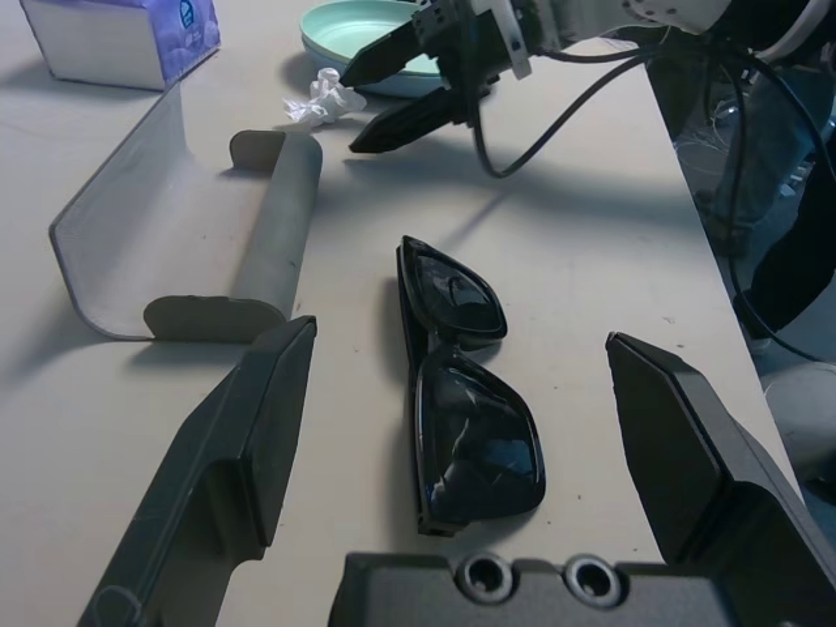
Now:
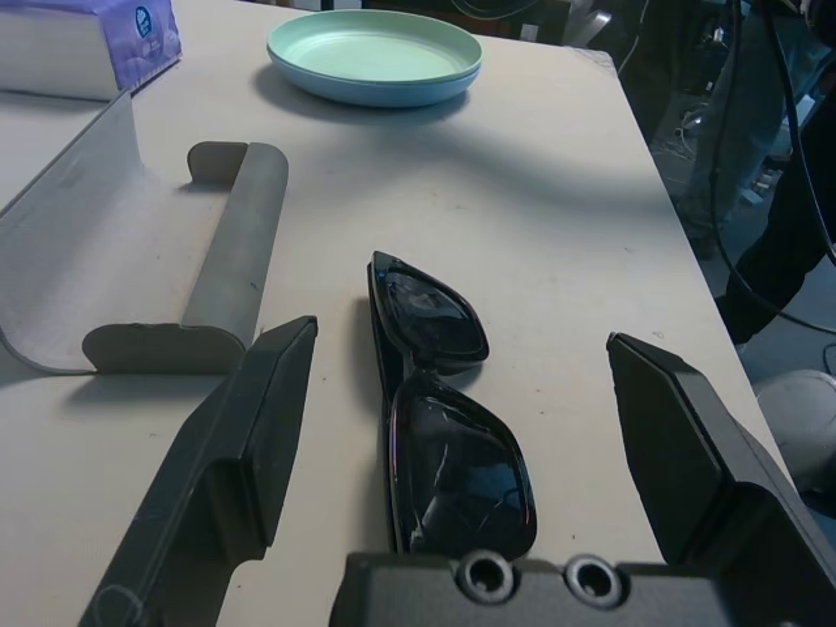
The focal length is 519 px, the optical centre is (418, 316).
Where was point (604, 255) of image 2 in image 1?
[621, 244]
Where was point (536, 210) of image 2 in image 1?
[557, 200]
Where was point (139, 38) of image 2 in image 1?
[182, 29]
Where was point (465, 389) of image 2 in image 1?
[485, 363]
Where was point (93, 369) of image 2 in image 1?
[151, 335]
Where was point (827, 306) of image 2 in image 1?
out of view
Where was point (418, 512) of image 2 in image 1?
[440, 471]
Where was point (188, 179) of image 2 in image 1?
[230, 165]
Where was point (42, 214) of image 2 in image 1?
[107, 196]
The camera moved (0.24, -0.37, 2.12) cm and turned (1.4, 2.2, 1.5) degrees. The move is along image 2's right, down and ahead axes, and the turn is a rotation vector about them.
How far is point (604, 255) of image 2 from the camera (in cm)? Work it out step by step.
Match in image 1: (621, 244)
Lens distortion: small
With the camera's turn undone = (621, 244) rotated by (-1.4, -2.2, -1.5) degrees = (596, 253)
Parallax in x = 596 - 604 = -8 px, too small to triangulate
Depth by eye ~ 32.3 cm
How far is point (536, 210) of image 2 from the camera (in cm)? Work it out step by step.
Match in image 1: (557, 200)
Lens distortion: small
With the camera's turn undone = (557, 200) rotated by (-1.4, -2.2, -1.5) degrees = (532, 211)
Parallax in x = 532 - 536 = -4 px, too small to triangulate
Depth by eye ~ 35.3 cm
